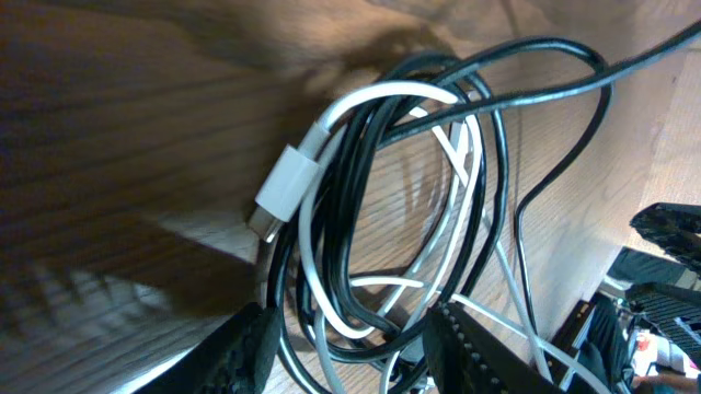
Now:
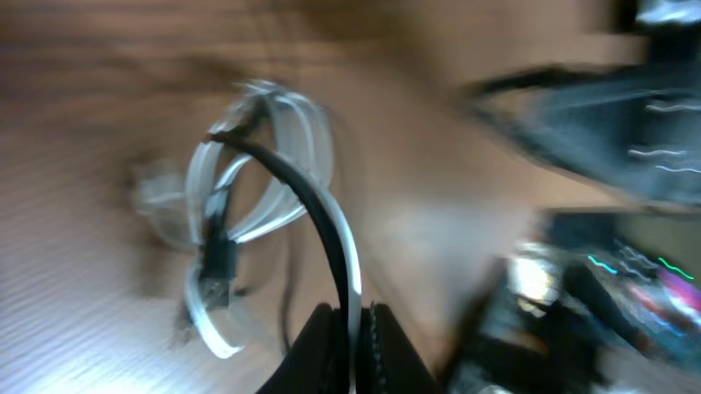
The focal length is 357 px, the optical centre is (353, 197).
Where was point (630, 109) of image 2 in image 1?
moved
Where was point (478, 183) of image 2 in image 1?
[600, 215]
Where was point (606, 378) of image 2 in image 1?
out of view
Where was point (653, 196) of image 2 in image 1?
moved
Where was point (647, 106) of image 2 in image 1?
out of view
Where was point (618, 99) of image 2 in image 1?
moved
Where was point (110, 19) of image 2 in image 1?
out of view
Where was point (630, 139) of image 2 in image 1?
out of view
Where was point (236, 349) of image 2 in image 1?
out of view
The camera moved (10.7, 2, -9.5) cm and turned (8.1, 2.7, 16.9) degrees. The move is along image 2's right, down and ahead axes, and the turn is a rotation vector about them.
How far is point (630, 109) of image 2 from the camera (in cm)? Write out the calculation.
Match in image 1: it moved, so can't triangulate
Depth ≈ 15.8 cm
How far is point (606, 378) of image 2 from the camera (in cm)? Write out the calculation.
Match in image 1: out of view, so can't triangulate
Depth ≈ 36.4 cm
